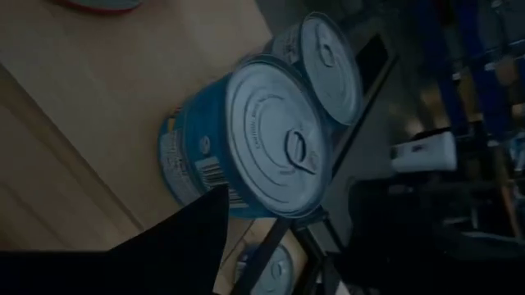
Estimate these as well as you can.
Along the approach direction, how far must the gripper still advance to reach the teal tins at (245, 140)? 0.020 metres
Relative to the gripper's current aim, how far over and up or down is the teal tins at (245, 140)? Left 0.019 metres; up 0.017 metres
